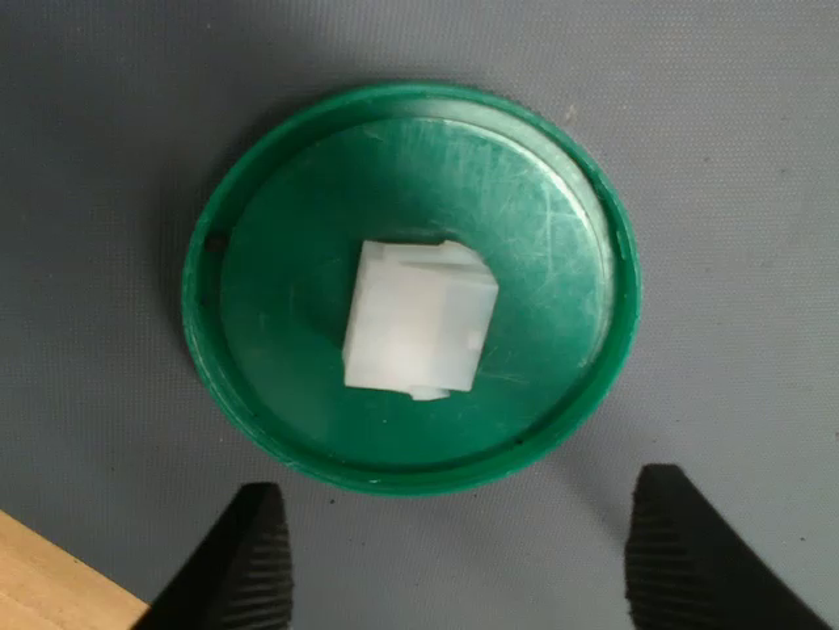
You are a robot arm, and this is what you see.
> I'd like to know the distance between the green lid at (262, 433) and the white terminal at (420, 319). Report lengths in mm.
43 mm
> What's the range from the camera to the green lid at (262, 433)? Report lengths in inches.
6.5 in
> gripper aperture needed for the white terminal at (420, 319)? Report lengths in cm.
2.7 cm
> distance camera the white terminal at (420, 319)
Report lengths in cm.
14.9 cm
